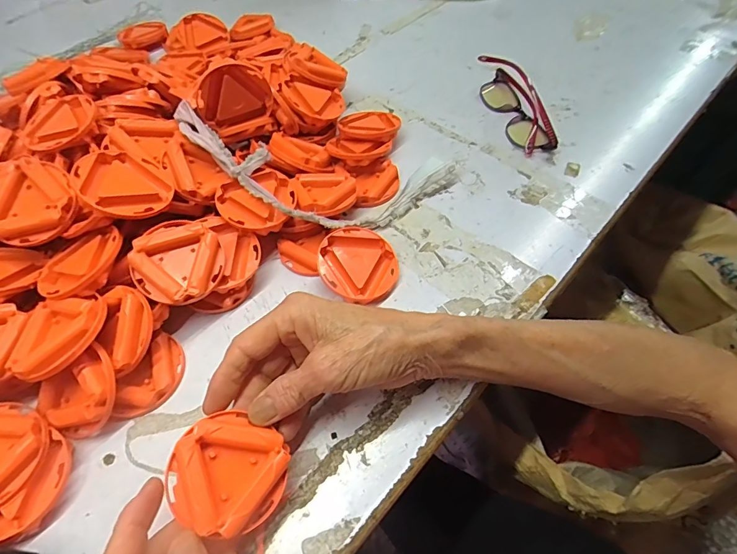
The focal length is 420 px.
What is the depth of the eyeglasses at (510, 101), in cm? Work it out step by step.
Edge pixels: (486, 55), (543, 150)
True span ≈ 11.6 cm
Span in pixels = √((543 - 486)² + (150 - 55)²) = 111 px
Depth = focal length × true span / span in pixels = 420 × 11.6 / 111 = 43.9 cm
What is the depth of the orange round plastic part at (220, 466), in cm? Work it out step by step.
Edge pixels: (230, 409), (230, 538)
True span ≈ 7.1 cm
Span in pixels = 538 - 409 = 129 px
Depth = focal length × true span / span in pixels = 420 × 7.1 / 129 = 23.1 cm
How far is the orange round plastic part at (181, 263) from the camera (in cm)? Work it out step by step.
Edge pixels: (127, 263), (224, 263)
True span ≈ 7.1 cm
Span in pixels = 224 - 127 = 97 px
Depth = focal length × true span / span in pixels = 420 × 7.1 / 97 = 30.7 cm
